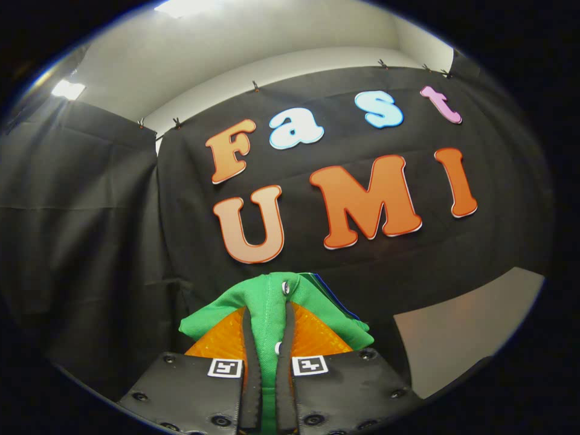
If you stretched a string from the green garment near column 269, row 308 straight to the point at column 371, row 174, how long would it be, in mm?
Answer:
About 727 mm.
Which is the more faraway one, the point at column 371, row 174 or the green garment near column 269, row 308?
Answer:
The point at column 371, row 174.
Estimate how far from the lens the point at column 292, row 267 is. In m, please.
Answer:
About 0.760 m.
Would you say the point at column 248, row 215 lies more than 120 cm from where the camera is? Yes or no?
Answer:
No.
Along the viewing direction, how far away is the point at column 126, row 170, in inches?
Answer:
About 26.6 in.
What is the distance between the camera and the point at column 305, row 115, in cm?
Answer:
About 81.5 cm.
